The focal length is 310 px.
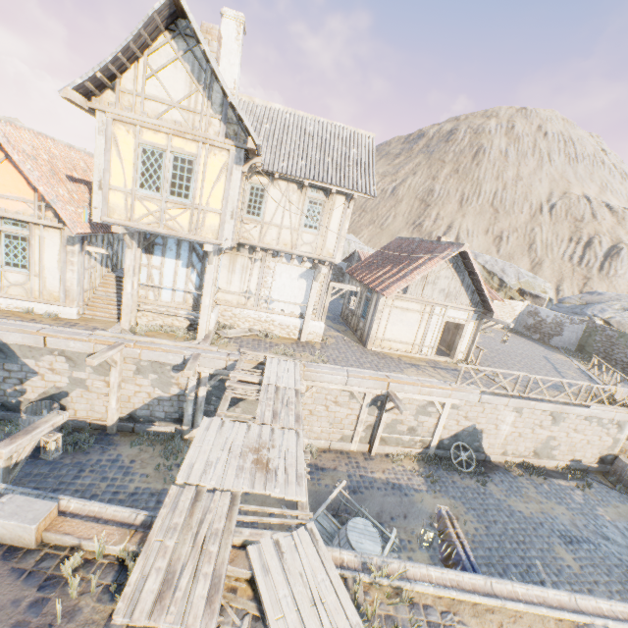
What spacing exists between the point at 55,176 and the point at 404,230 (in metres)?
58.2

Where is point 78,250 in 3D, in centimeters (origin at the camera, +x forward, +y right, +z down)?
(1145, -861, -231)

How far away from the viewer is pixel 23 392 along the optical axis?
418 inches

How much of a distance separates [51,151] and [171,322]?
7.47 m

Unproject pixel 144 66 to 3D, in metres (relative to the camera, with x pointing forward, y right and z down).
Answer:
(8.62, -4.65, -6.81)

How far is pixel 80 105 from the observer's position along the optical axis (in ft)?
27.6

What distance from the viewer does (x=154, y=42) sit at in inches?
337

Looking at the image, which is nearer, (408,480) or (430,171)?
(408,480)

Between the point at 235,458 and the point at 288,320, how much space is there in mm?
8920

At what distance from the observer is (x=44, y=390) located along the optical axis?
10.7 meters

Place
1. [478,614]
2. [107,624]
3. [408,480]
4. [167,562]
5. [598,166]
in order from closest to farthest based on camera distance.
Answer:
1. [107,624]
2. [167,562]
3. [478,614]
4. [408,480]
5. [598,166]

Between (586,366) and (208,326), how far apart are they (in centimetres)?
2677

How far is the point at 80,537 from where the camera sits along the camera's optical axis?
4516mm

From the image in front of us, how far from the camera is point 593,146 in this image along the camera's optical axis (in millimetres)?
75312

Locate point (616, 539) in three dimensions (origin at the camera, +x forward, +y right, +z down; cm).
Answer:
(1161, 1119, 833)

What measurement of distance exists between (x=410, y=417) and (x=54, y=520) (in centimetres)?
1186

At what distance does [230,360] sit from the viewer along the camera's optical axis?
11.4 metres

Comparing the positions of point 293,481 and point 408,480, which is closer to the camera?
point 293,481

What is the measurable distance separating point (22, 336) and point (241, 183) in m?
8.54

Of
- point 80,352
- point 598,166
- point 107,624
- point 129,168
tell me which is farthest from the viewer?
point 598,166

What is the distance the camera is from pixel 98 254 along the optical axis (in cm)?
1290

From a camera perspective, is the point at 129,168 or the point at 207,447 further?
the point at 129,168

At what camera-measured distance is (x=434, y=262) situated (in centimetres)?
1462
